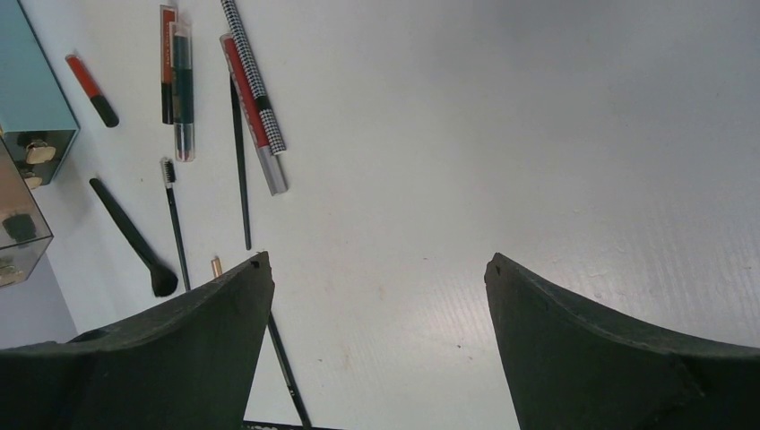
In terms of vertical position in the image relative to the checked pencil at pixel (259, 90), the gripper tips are further down.
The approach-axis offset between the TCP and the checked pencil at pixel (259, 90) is 7.2 inches.
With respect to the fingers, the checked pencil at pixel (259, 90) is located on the left.
